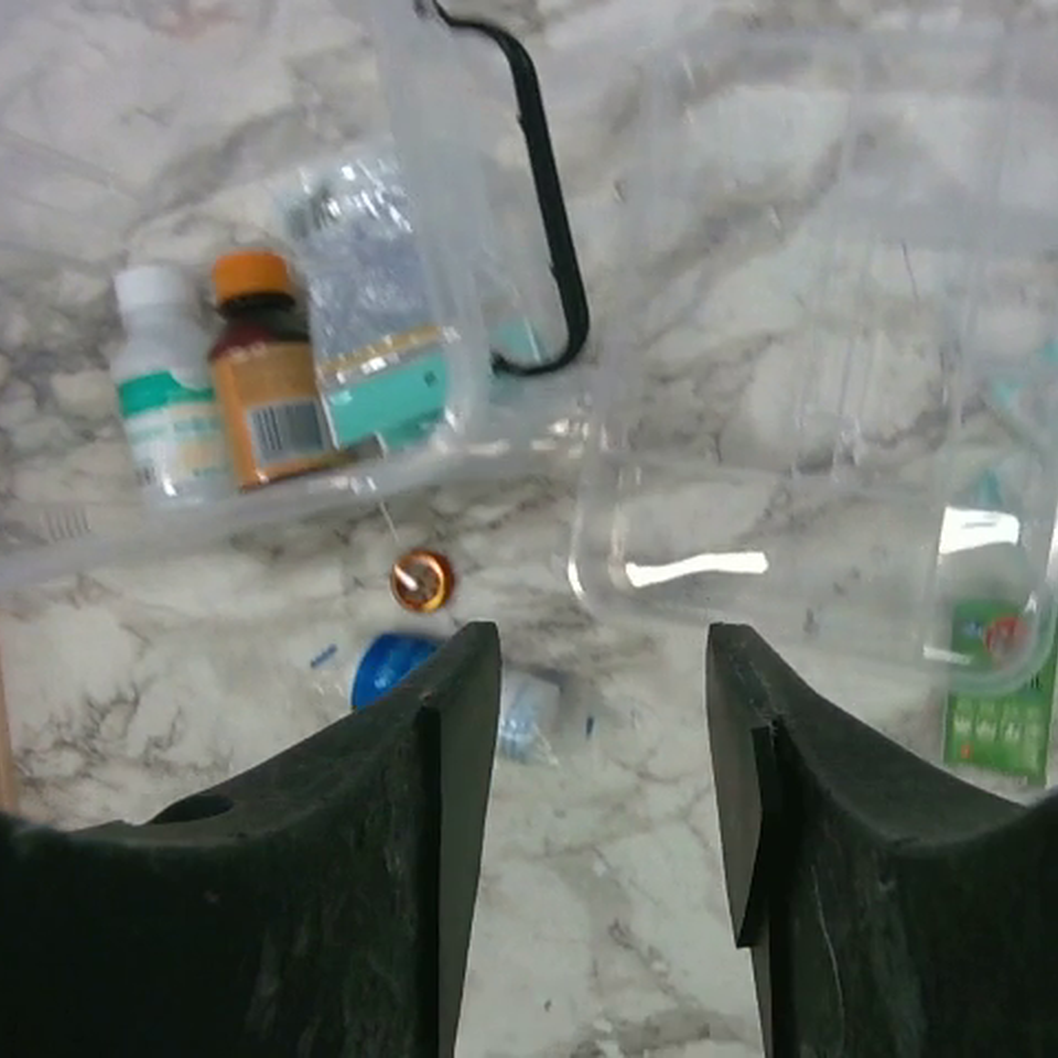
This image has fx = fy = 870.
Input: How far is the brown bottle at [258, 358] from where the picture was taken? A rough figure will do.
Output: It's 0.32 meters away.
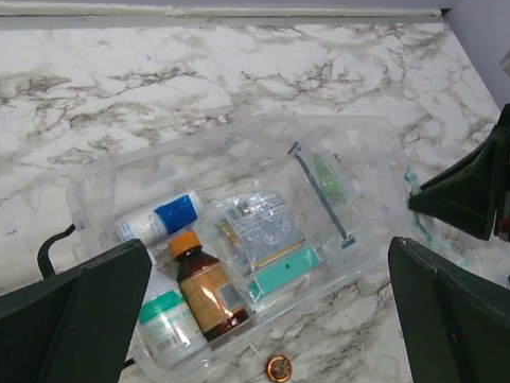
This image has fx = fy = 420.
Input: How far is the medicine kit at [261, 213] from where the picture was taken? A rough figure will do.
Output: It's 0.42 meters away.
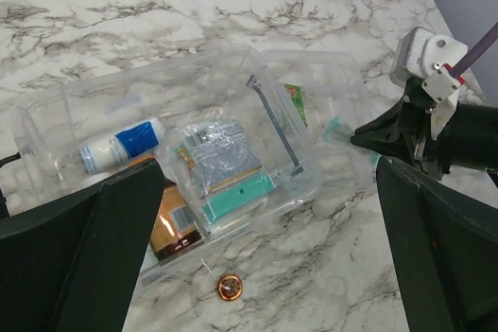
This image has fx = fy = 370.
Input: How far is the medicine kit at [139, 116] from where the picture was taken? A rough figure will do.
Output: It's 0.42 meters away.
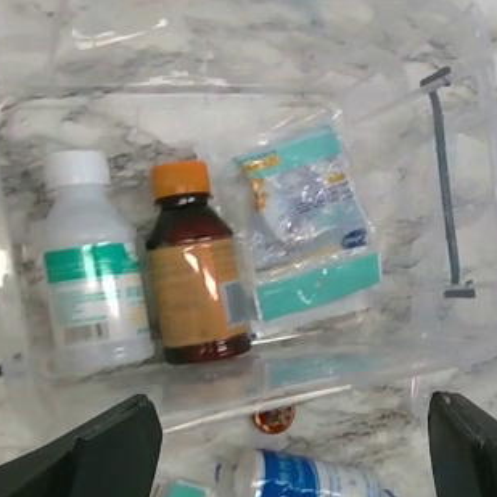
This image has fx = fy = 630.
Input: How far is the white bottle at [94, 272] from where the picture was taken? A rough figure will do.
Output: It's 0.28 meters away.
